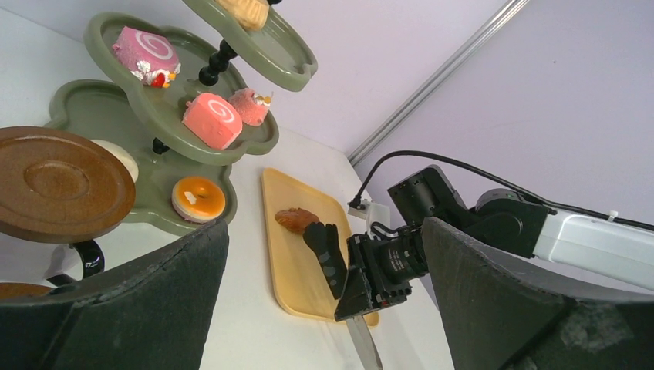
How far does the TCP still need to travel forward to reach the level of the tray seen at <157, 103>? Answer in meters. Answer in a sentence.

The tray seen at <157, 103> lies ahead of the gripper tips, along the gripper axis, by 0.201m.

Estimate how far the tray seen at <157, 103> sits to the left or right of the gripper tips. Answer in meters. Answer in a sentence.

The left-right offset of the tray seen at <157, 103> with respect to the end effector is 0.174m to the left.

You're trying to reach the pink swirl cake seen at <143, 52>. Move left or right? Answer in a sentence.

From the hand's current position, the pink swirl cake seen at <143, 52> is to the left.

Range to the brown saucer seen at <66, 185>? Answer in meters. Answer in a sentence.

The brown saucer seen at <66, 185> sits 0.260m from the camera.

With respect to the gripper, is the brown saucer seen at <66, 185> located on the left or on the right? Answer in a sentence.

With respect to the fingers, the brown saucer seen at <66, 185> is located on the left.

